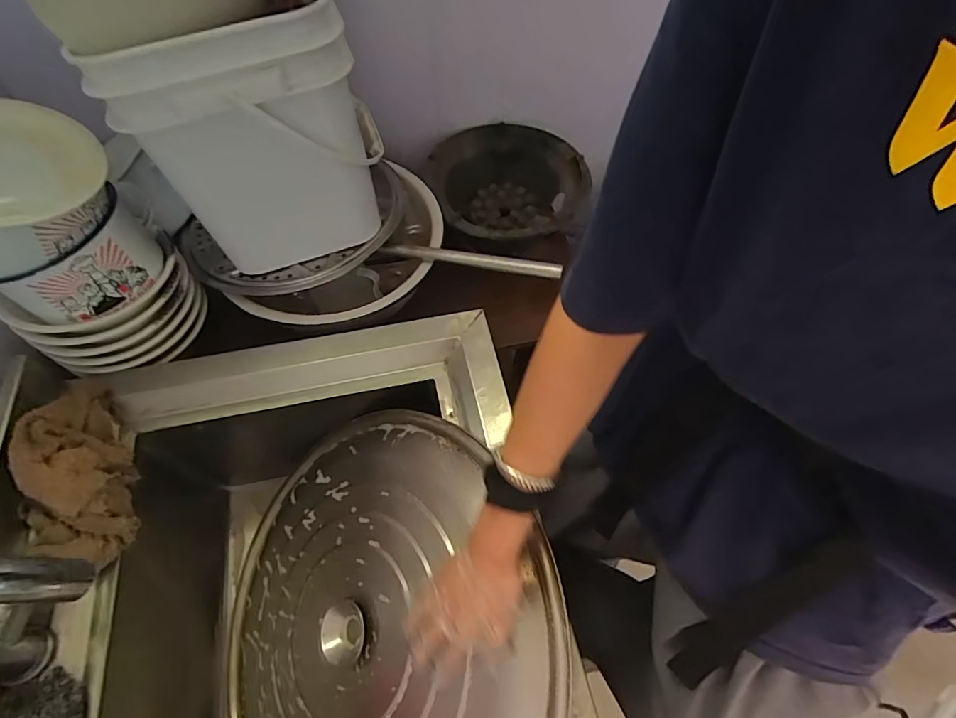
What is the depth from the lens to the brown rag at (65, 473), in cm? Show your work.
Edge pixels: (97, 381), (97, 568)
Actual size parallel to the image plane ≈ 20.6 cm
Size in pixels = 568 - 381 = 187 px
Focal length ≈ 480 px
Depth = focal length × actual size / size in pixels = 480 × 20.6 / 187 = 52.9 cm
